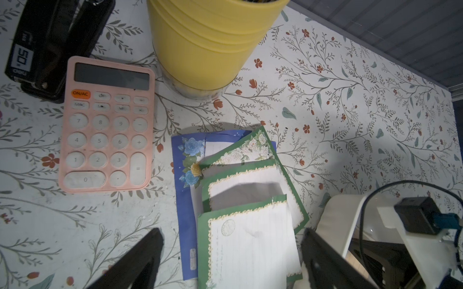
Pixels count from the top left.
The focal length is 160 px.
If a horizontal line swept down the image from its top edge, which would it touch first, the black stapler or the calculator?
the black stapler

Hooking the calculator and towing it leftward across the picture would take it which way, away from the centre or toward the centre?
away from the centre

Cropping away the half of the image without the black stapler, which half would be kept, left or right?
left

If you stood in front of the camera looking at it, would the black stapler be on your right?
yes

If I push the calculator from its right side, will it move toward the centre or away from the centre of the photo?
away from the centre

